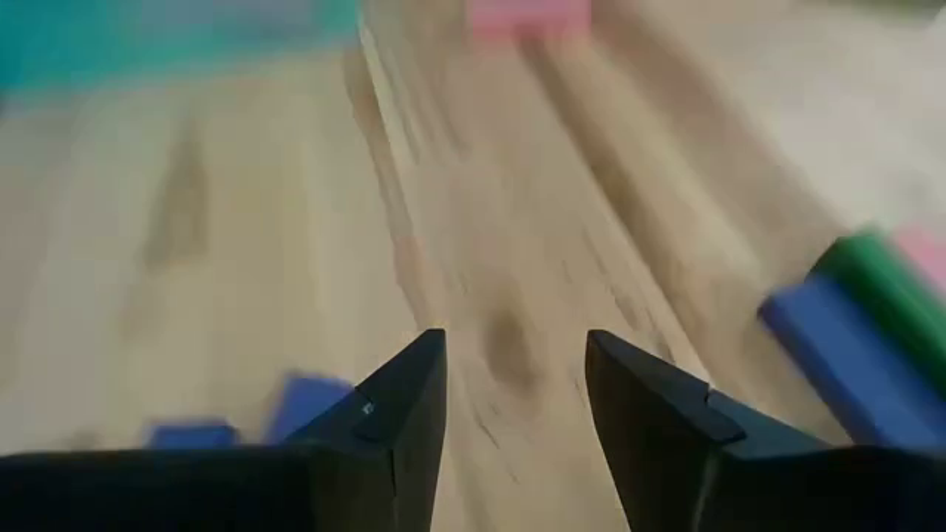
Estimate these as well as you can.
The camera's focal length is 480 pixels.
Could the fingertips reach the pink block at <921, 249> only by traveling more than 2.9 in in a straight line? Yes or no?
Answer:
yes
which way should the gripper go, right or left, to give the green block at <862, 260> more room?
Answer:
left
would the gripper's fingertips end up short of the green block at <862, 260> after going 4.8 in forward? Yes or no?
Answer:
no
